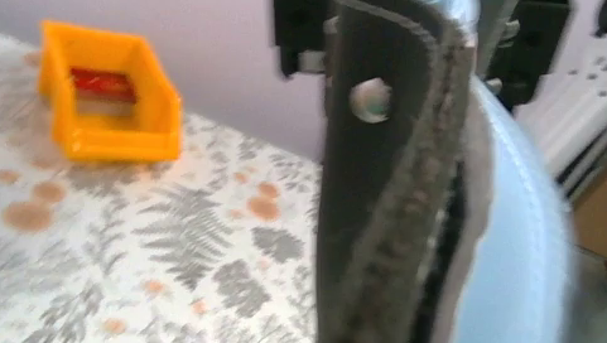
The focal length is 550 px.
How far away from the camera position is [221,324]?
19.23 inches

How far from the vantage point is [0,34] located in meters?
0.730

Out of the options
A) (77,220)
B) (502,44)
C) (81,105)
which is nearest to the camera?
(502,44)

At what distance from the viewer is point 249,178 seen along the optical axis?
69.2 centimetres

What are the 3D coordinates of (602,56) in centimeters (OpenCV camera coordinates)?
(25.2, -9.7, 45.4)

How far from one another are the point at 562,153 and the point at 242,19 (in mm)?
474

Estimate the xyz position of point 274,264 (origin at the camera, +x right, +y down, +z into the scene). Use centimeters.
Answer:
(-3.0, 10.0, 58.2)

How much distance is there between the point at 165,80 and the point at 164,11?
0.176 metres

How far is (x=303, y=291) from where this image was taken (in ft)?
1.853

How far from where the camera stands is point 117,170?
606mm

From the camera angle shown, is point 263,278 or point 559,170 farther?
point 263,278

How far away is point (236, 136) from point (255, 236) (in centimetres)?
20.0

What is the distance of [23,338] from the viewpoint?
1.336ft

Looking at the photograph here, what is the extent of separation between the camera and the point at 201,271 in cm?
53.2

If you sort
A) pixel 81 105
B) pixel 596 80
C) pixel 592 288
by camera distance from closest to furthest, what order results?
pixel 596 80, pixel 81 105, pixel 592 288

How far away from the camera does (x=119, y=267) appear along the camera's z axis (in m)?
0.497

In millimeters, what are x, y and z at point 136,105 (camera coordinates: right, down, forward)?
(-202, -79, 688)

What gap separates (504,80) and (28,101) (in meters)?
0.589

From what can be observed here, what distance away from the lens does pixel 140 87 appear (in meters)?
0.684

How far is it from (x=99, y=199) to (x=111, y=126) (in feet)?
0.440

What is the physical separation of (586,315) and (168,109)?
2.046 ft

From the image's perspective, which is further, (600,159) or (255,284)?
(600,159)

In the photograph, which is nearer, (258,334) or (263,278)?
(258,334)
